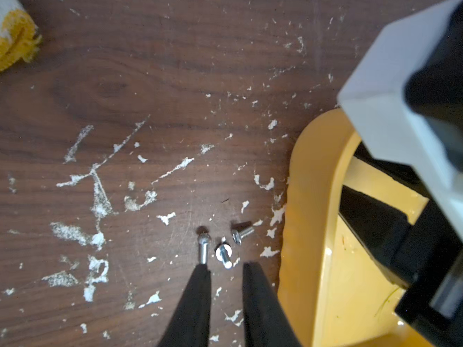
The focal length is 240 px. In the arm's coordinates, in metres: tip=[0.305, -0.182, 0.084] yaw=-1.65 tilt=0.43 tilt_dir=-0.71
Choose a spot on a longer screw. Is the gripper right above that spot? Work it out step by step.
Longer screw: at (203, 238)
Where the gripper would land: (195, 206)
Error right in the picture ≈ 0.005 m
Error up in the picture ≈ -0.022 m
Picture right, in the arm's axes = (cos(yaw), sin(yaw)) = (cos(-1.65), sin(-1.65)) = (-0.079, -0.997)
Picture up, in the arm's axes = (-sin(yaw), cos(yaw)) = (0.997, -0.079)
Move = error right × picture right + error up × picture up = 0.005 × (-0.079, -0.997) + (-0.022) × (0.997, -0.079) = (-0.022, -0.003) m
New position = tip + move = (0.305, -0.182) + (-0.022, -0.003) = (0.283, -0.185) m
Distance to move = √((-0.022)² + (-0.003)²) = 0.022 m
Lined up (within 0.02 m)? 0.022 ≥ 0.02, so no
